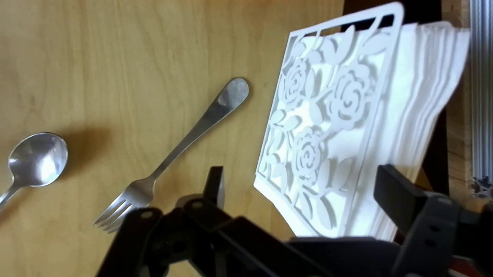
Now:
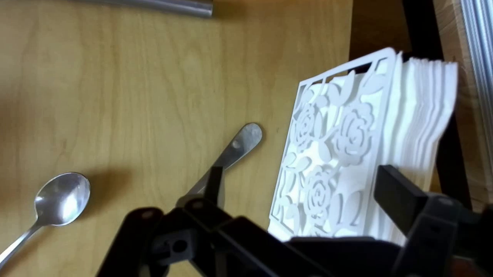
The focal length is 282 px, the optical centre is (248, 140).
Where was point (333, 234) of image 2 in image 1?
[322, 197]
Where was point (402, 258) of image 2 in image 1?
on the gripper
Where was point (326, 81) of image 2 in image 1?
[320, 35]
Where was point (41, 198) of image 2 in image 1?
[15, 160]
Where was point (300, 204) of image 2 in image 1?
[288, 163]
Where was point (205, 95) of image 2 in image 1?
[187, 46]
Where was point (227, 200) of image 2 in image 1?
[213, 158]
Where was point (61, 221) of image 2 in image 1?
[40, 182]
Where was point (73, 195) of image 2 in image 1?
[49, 156]
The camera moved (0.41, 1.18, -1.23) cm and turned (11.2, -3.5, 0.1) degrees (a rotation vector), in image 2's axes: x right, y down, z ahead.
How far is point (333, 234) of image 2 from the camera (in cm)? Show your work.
In image 1: (322, 197)
Lens distortion: small
Corrected for the turn = (322, 197) rotated by (-11.2, 3.5, -0.1) degrees = (346, 259)
Disparity in y = 259 − 234 = 25 px
Pixels from centre = 259 − 140 = 119 px
Depth = (focal length × move down − pixels from centre × move ahead) / disparity = (282 × 1.18 − 119 × (-1.23)) / 25 = (332.76 − (-146.37)) / 25 = 479.13 / 25 = 19.2 cm
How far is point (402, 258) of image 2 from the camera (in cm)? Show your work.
In image 1: it moves with the camera, so can't triangulate
Depth by eye ≈ 7.6 cm
